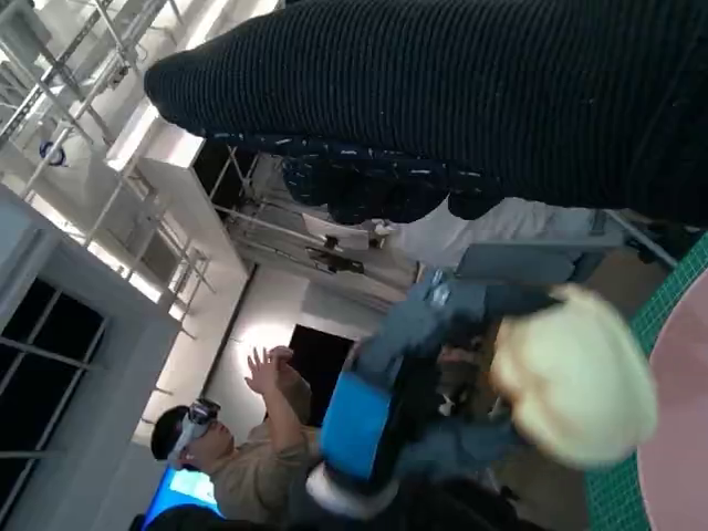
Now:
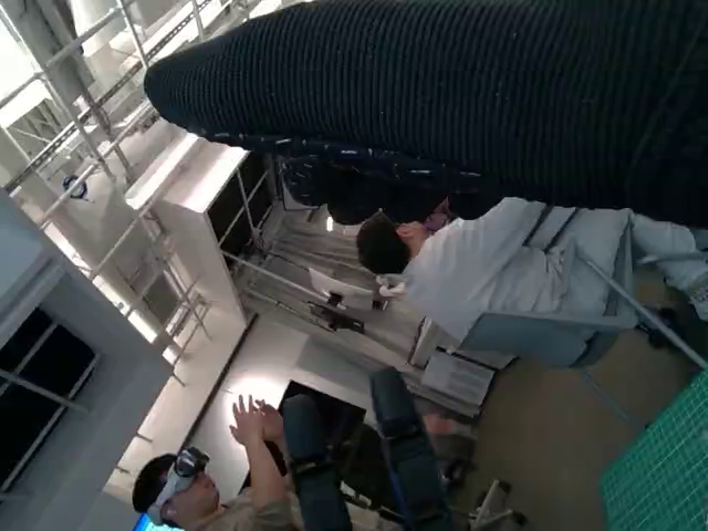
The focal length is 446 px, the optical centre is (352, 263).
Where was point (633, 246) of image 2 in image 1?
hidden
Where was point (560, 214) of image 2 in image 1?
hidden
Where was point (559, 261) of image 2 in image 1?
hidden
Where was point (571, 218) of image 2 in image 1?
hidden
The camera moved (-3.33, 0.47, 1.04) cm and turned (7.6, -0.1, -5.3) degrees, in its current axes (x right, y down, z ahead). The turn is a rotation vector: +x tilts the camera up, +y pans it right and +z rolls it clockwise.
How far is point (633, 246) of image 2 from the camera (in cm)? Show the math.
Same point in image 1: hidden, so can't triangulate
Estimated depth ≈ 144.7 cm
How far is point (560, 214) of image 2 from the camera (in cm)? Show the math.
Same point in image 1: hidden, so can't triangulate
Estimated depth ≈ 142.2 cm
